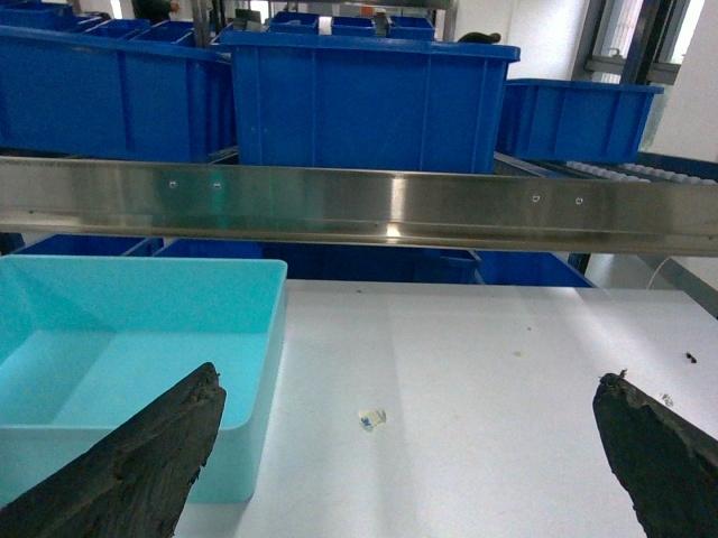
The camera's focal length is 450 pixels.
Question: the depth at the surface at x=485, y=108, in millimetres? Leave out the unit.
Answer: 550

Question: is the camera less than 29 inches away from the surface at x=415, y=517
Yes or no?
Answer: Yes.

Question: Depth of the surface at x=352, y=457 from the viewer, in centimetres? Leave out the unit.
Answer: 40.0

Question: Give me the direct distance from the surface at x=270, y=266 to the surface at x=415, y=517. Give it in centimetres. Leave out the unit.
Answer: 28.8

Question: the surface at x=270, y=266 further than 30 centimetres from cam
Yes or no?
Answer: Yes.

